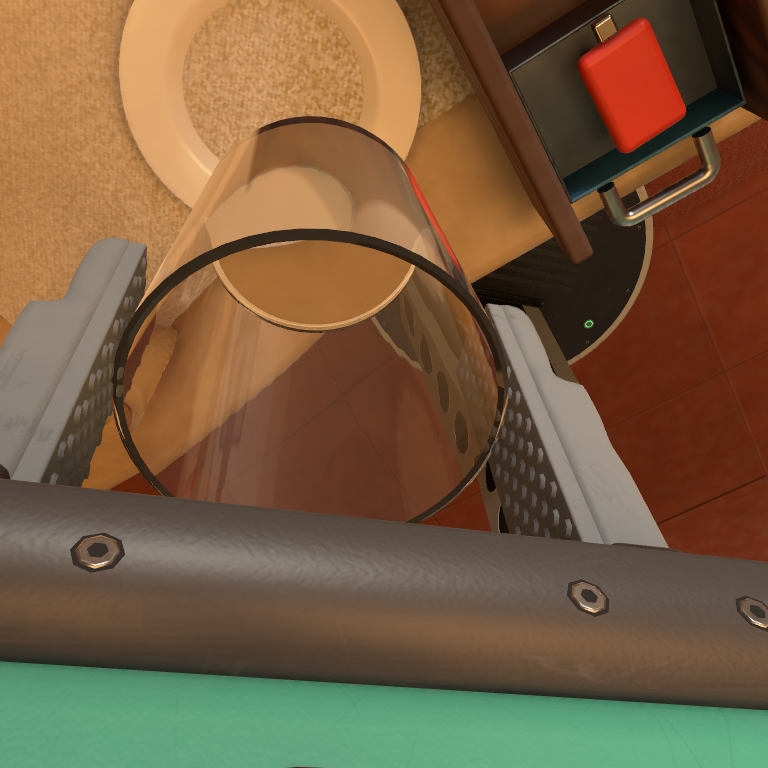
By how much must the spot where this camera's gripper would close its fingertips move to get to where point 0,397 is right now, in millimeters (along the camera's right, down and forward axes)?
(-38, 18, -62)

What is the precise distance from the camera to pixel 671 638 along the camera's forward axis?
7.6 centimetres

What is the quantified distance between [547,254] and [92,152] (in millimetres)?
949

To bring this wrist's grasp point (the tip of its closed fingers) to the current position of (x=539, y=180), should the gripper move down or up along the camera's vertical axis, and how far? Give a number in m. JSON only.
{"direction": "up", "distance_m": 0.143}

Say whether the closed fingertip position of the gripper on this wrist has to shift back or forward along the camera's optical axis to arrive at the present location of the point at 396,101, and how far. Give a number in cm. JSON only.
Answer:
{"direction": "forward", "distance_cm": 48.3}

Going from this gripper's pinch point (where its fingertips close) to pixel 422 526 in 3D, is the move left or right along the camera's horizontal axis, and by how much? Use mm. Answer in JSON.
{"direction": "right", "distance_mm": 19}

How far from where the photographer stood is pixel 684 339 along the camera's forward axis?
1877 millimetres

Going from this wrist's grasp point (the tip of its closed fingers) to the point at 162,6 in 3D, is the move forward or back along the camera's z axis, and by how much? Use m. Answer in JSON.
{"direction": "forward", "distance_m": 0.427}

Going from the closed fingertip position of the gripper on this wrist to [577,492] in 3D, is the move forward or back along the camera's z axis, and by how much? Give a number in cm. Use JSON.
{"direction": "back", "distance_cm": 4.8}

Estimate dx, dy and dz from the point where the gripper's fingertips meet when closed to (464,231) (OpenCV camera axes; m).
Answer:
(0.097, -0.139, 0.575)

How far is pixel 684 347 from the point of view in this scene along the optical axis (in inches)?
74.44

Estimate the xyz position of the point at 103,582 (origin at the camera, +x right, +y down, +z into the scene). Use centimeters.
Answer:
(-2.5, 1.8, 6.6)

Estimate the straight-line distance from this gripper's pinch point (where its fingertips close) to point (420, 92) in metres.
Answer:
0.538

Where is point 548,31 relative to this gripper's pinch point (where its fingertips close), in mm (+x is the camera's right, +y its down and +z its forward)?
(148, -269, 426)

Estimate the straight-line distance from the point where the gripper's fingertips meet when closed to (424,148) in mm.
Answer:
566

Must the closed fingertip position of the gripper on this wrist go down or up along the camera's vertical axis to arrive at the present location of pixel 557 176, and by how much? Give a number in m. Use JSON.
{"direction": "up", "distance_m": 0.162}

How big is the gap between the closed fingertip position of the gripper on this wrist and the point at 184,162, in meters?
0.558

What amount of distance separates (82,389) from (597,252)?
141.0cm

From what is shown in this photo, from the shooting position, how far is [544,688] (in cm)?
6.9
